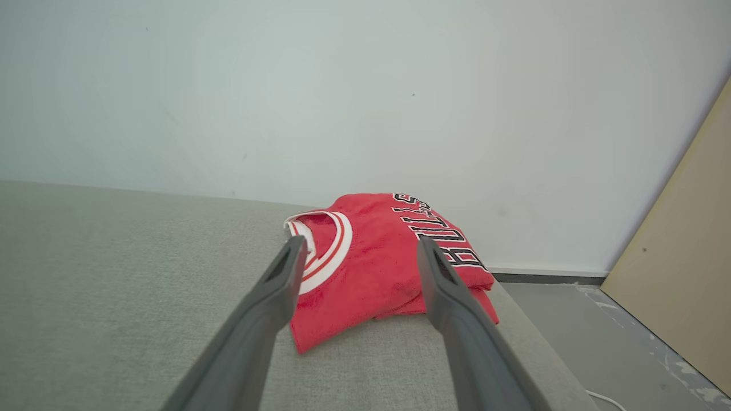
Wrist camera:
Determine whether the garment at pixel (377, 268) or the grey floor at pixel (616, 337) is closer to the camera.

the garment

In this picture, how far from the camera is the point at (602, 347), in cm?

81.9cm

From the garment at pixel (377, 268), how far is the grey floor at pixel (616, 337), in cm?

105.3cm

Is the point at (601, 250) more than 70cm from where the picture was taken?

yes

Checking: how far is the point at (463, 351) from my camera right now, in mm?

68mm

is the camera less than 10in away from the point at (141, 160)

no

